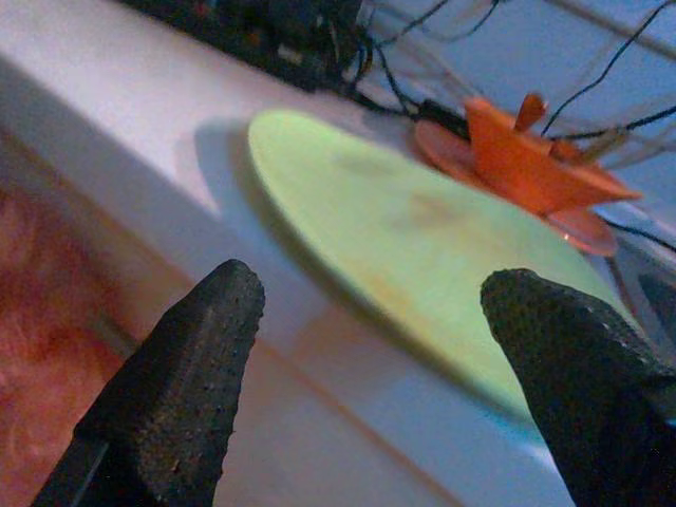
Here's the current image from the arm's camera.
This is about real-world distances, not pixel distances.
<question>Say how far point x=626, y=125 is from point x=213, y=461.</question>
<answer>about 618 millimeters</answer>
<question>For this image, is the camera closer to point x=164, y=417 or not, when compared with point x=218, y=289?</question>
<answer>yes</answer>
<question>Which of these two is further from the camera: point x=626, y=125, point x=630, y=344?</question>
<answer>point x=626, y=125</answer>
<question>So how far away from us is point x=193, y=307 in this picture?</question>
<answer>about 75 millimeters</answer>
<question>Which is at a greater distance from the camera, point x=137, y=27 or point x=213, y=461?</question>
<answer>point x=137, y=27</answer>
